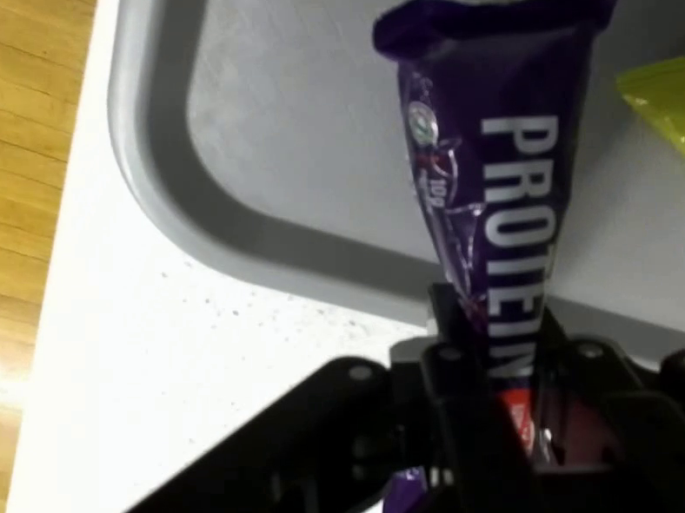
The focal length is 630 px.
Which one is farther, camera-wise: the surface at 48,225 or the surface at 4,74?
The surface at 48,225

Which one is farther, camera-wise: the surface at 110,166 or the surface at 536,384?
The surface at 110,166

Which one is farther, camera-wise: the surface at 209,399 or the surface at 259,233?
The surface at 209,399

